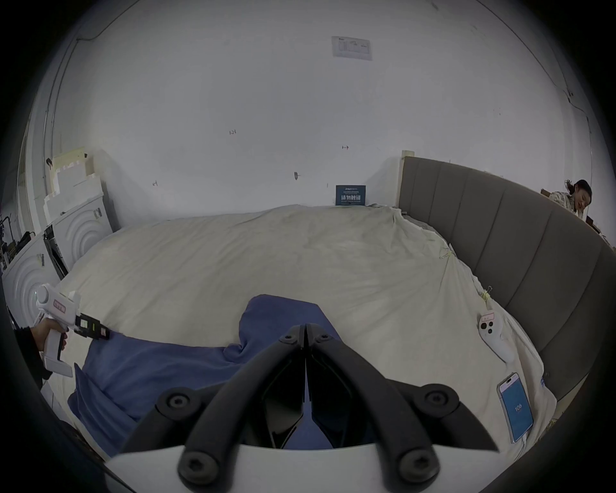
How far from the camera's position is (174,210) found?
1011 millimetres

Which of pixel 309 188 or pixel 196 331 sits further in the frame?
pixel 309 188

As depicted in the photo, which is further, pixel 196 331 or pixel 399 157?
pixel 399 157

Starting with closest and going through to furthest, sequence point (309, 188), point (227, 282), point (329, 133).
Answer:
point (227, 282) < point (329, 133) < point (309, 188)

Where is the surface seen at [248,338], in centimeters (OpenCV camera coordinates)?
(-11.1, 16.8, 29.9)

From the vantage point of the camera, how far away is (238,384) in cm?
5.0

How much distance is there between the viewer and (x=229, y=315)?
0.355m

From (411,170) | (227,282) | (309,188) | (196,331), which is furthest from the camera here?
(309,188)

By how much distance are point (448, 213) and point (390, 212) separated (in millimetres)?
322

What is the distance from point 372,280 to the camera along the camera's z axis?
43.2 centimetres

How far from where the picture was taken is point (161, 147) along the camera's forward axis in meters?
0.797

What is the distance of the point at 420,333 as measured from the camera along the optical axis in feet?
0.936

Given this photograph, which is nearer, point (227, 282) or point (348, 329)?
point (348, 329)

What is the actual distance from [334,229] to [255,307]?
1.436 ft

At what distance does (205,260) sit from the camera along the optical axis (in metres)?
0.536

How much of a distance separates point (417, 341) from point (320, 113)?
3.369 feet

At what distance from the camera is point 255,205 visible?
102.6cm

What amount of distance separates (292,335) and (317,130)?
0.998 meters

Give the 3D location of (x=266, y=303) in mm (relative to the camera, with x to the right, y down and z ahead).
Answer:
(-88, 117, 362)

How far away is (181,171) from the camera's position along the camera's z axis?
2.925 ft

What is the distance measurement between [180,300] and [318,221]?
1.954 feet

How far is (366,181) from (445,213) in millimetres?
538

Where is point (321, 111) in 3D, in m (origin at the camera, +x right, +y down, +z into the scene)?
(0.068, -0.711, 0.781)
